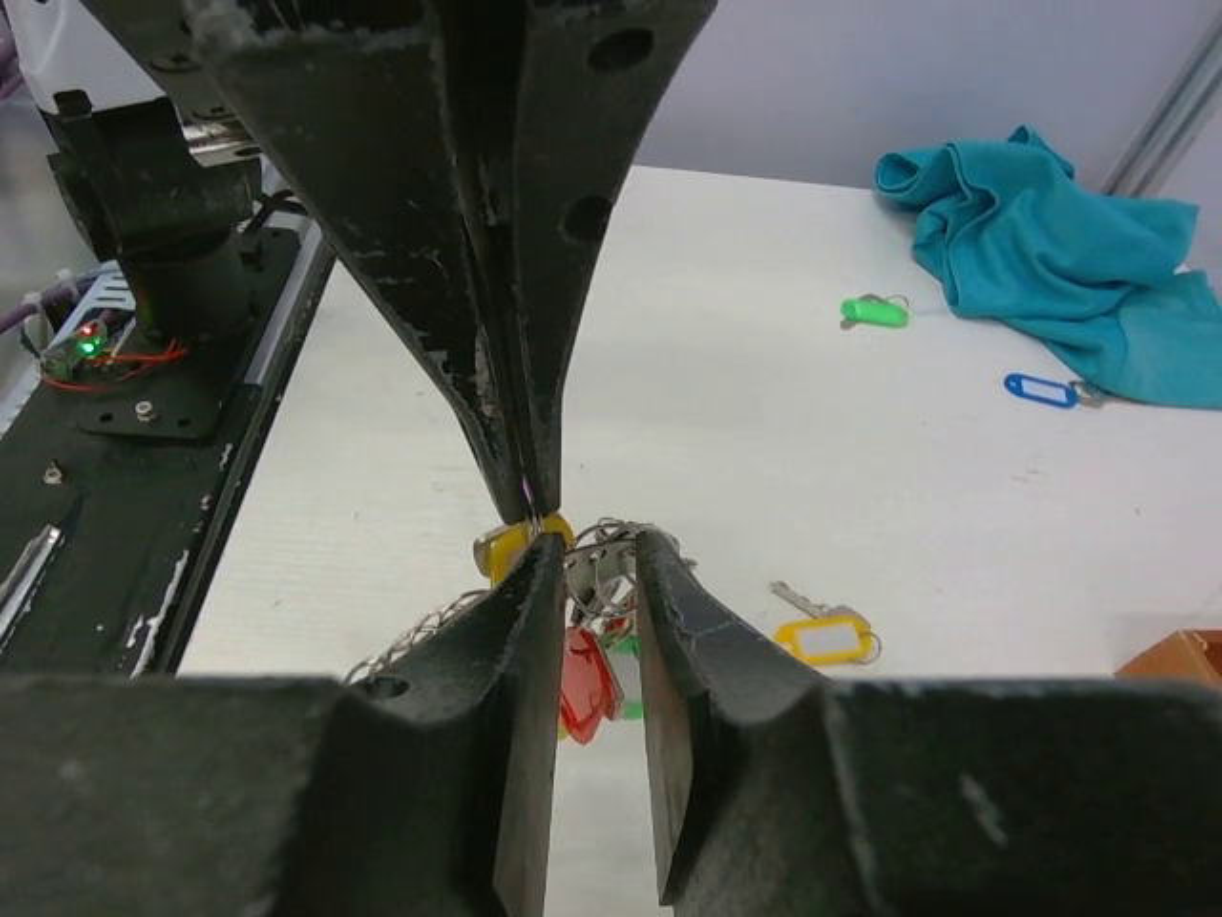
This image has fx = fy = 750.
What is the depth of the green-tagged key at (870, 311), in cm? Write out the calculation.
Actual size ≈ 4.8 cm
Endpoints: (842, 311), (905, 311)
Size in pixels = 905 - 842 = 63 px
Distance = focal length × actual size / size in pixels = 750 × 4.8 / 63 = 57.1 cm
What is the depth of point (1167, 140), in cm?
67.4
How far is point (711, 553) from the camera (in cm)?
39.1
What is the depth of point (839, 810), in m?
0.033
